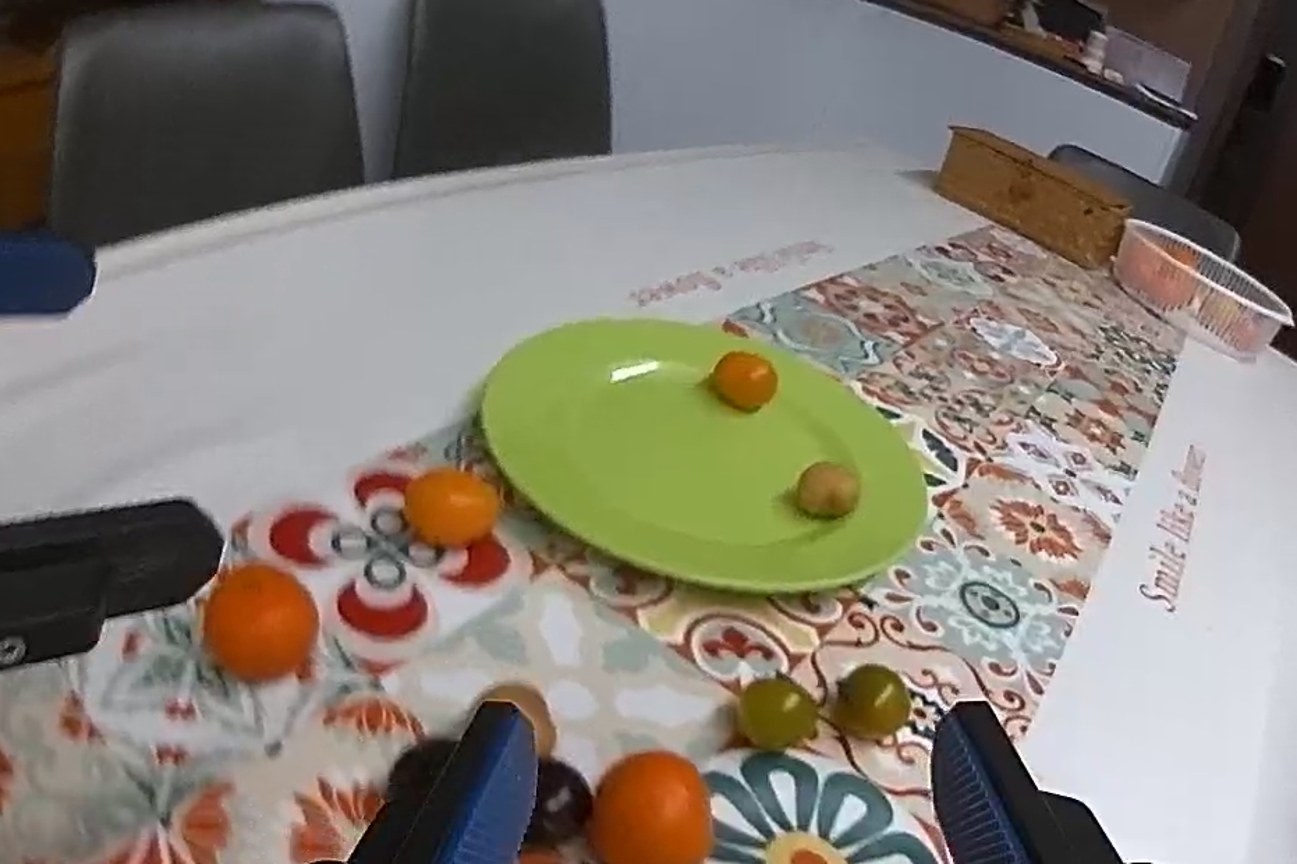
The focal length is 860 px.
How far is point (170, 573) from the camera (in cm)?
10.5
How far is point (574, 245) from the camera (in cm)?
62.0
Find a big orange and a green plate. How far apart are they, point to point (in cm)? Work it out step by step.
Big orange: pixel (648, 818), depth ≈ 22.3 cm
Green plate: pixel (601, 415), depth ≈ 43.0 cm
Difference in the image plane ≈ 13.4 cm
Depth difference = 43.0 - 22.3 = 20.7 cm
Total distance = sqrt(difference in the image plane^2 + depth difference^2) = sqrt(13.4^2 + 20.7^2) = 24.7 cm
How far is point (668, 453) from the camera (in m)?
0.418
